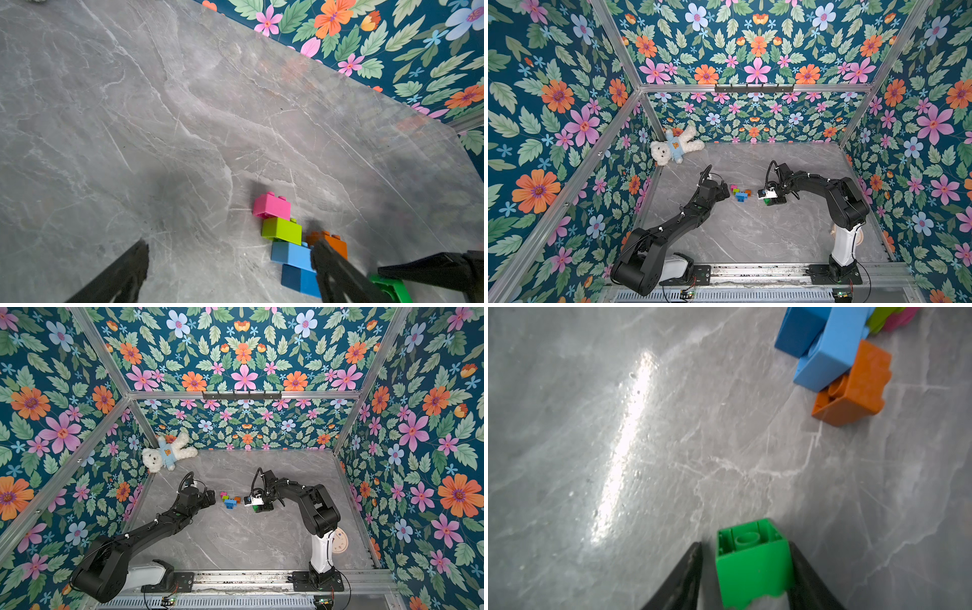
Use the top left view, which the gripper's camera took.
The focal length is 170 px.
right of the claw: the dark blue brick located at column 291, row 278? Write 1 for yes and 0 for no.
Answer:
1
What about the longer light-blue brick located at column 291, row 254, within 10 inches of the jaw tips? Write 1 for yes and 0 for no.
Answer:
1
Estimate how much forward motion is left before the fingertips draw even with the dark blue brick located at column 291, row 278.
Answer:
1.6 inches
